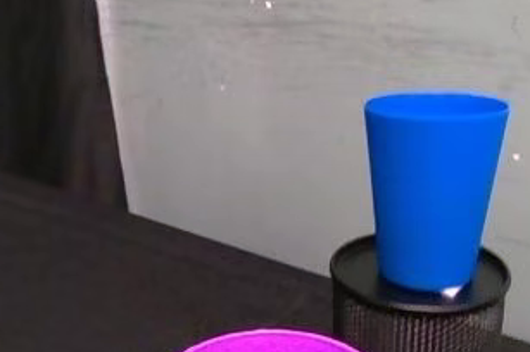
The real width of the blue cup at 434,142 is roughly 5.0 cm.
